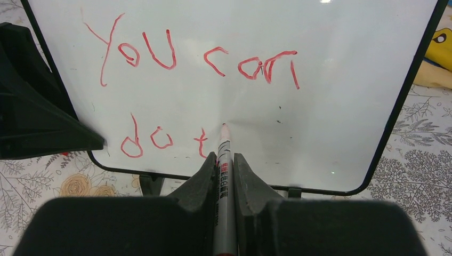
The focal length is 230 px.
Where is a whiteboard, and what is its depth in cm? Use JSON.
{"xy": [283, 69], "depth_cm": 17.9}
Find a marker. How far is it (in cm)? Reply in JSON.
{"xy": [225, 237], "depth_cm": 8.0}
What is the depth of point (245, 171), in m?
0.109
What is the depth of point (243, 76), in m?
0.187
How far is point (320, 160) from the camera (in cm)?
22.0
